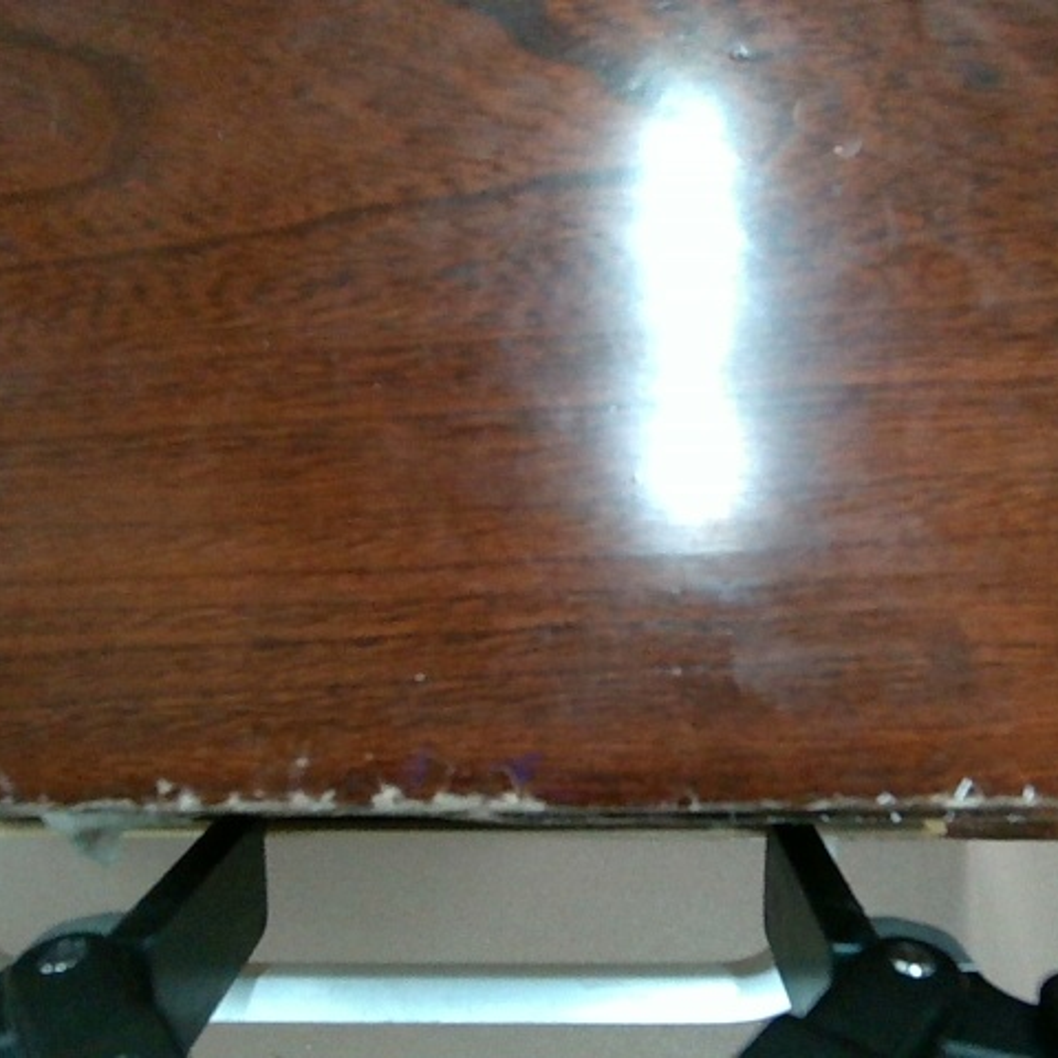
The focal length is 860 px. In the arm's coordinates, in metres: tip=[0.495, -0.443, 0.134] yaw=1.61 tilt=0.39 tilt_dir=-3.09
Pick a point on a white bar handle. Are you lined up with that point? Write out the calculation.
White bar handle: pixel (494, 992)
Spot straight below the gripper: (544, 837)
Gap right in the picture ≈ -0.003 m
Gap up in the picture ≈ -0.022 m
Picture right, in the arm's axes = (cos(yaw), sin(yaw)) = (cos(1.61), sin(1.61)) = (-0.039, 0.999)
Picture up, in the arm's axes = (-sin(yaw), cos(yaw)) = (-0.999, -0.039)
Move = gap right × picture right + gap up × picture up = -0.003 × (-0.039, 0.999) + (-0.022) × (-0.999, -0.039) = (0.022, -0.002) m
Goal = tip + move = (0.495, -0.443) + (0.022, -0.002) = (0.517, -0.445) m
Length of the move = √(0.022² + (-0.002)²) = 0.022 m
Lined up (within 0.02 m)? 0.022 ≥ 0.02, so no
